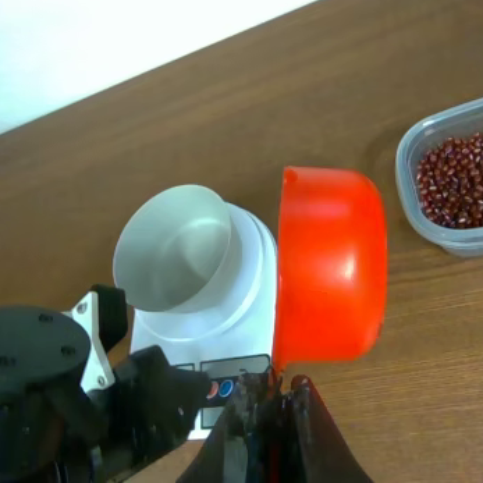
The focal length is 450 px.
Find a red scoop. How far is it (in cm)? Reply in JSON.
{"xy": [330, 267], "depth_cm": 9.6}
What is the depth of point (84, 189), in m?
0.608
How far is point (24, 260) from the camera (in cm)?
58.8
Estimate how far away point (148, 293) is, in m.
0.404
